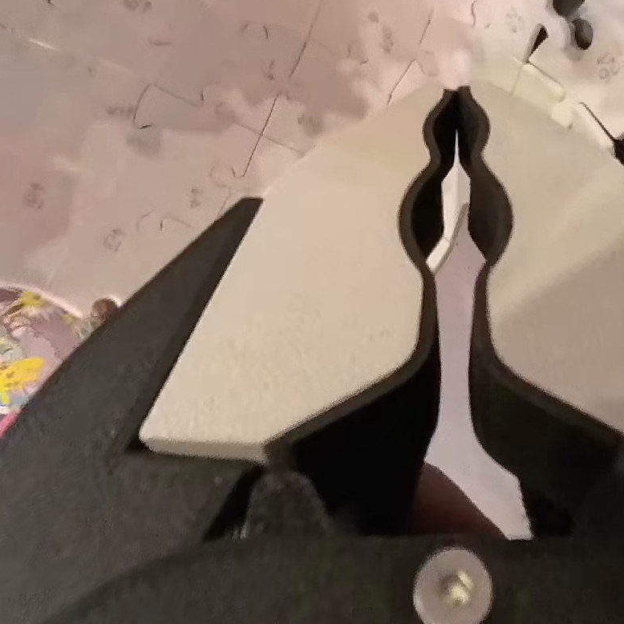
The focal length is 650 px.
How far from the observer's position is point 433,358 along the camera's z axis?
77 millimetres

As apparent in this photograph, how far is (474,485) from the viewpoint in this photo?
0.668 ft

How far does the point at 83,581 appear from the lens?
0.066 metres

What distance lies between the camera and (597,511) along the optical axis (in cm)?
5.9

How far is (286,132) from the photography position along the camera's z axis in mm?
145

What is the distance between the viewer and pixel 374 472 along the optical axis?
0.080 metres

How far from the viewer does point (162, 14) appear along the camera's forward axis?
0.123 meters

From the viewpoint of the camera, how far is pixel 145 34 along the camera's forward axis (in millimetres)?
125
